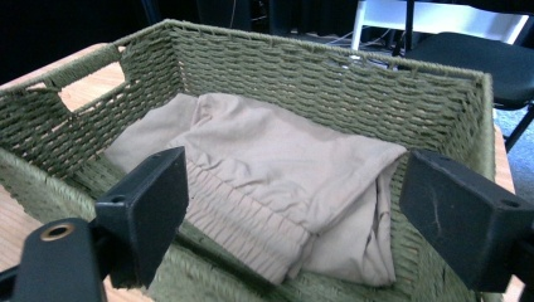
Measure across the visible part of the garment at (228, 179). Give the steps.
True span ≈ 30.5 cm
Edge pixels: (113, 143), (389, 231)
Span in pixels = sqrt((389 - 113)^2 + (231 - 143)^2) = 290 px
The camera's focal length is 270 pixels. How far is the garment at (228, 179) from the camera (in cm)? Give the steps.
Distance = focal length * true span / span in pixels = 270 * 30.5 / 290 = 28.4 cm
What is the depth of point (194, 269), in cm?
12.9
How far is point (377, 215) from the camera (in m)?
0.25
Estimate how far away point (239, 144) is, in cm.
31.6
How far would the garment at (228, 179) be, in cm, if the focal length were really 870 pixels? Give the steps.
Distance = focal length * true span / span in pixels = 870 * 30.5 / 290 = 91.5 cm
